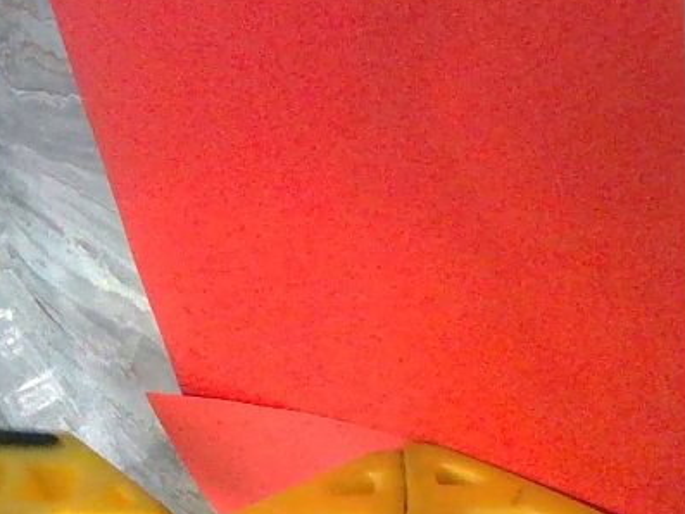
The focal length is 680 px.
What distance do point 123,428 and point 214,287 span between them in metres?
0.102

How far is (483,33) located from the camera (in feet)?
0.196

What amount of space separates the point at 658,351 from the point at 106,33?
101mm

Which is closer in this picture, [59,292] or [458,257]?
[458,257]

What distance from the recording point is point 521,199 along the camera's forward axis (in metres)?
0.064

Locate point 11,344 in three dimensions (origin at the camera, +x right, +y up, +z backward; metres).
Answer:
(-0.132, -0.035, -0.283)

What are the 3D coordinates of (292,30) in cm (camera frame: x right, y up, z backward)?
(-0.6, 2.7, -7.9)

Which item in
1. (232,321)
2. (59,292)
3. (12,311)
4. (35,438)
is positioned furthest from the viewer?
(12,311)

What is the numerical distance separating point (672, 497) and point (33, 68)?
0.481ft

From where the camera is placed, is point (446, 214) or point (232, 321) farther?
point (232, 321)

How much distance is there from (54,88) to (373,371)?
0.098 meters

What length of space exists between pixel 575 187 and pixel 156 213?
0.289 feet

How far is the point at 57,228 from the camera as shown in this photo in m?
0.179

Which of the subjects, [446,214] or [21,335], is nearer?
[446,214]

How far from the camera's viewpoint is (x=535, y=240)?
6.4 cm

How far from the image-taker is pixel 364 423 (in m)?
0.100

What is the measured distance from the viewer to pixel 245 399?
0.417 feet

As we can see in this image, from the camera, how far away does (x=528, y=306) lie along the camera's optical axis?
0.068 metres

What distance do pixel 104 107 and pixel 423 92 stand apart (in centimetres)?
8.2

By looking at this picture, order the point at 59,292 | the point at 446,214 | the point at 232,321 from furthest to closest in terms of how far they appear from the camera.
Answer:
the point at 59,292, the point at 232,321, the point at 446,214

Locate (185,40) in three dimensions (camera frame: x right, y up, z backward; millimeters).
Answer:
(-23, 31, -98)

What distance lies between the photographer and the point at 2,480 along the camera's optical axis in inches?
5.37

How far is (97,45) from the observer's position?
0.120m
